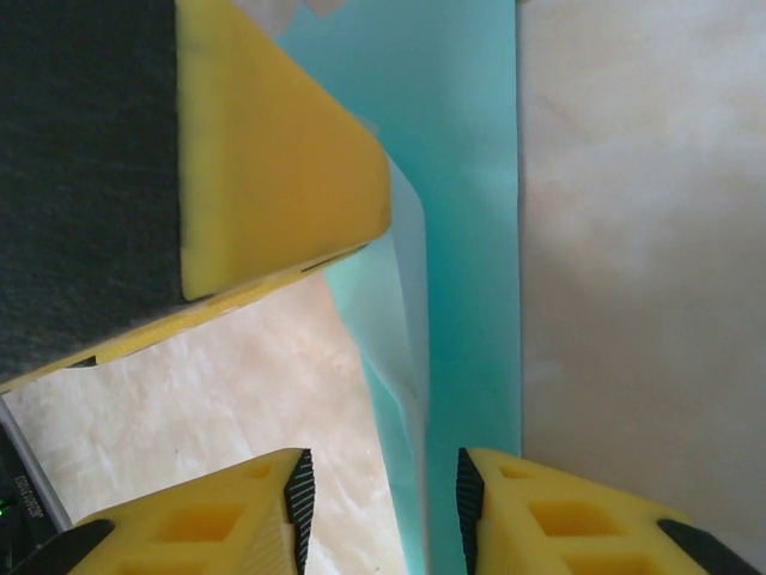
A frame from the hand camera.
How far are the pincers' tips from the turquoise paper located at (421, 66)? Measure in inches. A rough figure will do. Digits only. 4
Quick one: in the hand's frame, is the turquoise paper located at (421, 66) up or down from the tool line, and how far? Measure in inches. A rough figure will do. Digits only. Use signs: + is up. 3
